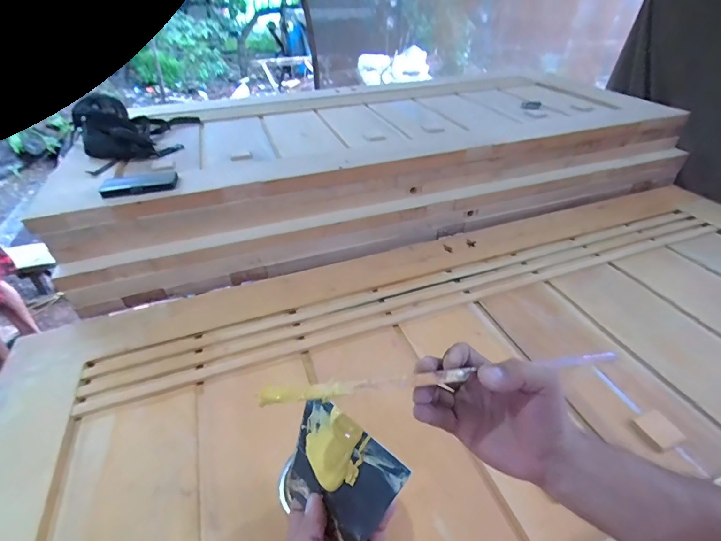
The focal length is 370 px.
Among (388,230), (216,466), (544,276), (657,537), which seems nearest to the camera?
(657,537)

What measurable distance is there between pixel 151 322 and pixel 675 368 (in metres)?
1.148

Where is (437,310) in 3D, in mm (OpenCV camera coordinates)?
(188, 98, 891)

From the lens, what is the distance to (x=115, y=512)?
0.561 m

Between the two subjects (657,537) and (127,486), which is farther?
(127,486)

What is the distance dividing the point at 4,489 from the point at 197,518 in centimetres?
32.8

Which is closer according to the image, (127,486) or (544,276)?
(127,486)

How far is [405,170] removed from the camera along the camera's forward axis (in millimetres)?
1065

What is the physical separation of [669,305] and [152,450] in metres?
1.160

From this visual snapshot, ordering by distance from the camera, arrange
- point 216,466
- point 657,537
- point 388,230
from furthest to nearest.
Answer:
1. point 388,230
2. point 216,466
3. point 657,537

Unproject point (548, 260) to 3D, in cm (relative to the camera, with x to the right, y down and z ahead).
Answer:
(53.3, -2.7, 103.7)

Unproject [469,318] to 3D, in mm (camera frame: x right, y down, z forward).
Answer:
(259, 114, 871)

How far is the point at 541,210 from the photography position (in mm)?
1311

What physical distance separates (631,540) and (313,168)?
3.158 ft

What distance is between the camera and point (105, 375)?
0.765 meters

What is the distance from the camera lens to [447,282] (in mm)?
982

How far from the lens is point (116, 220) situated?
861mm

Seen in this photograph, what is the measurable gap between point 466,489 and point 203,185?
88.8 centimetres

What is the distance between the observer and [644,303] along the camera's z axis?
2.932 feet

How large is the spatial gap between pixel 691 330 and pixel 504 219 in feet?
1.914

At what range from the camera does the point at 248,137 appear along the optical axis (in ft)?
4.016

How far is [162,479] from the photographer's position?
601 millimetres

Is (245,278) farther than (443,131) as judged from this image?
No
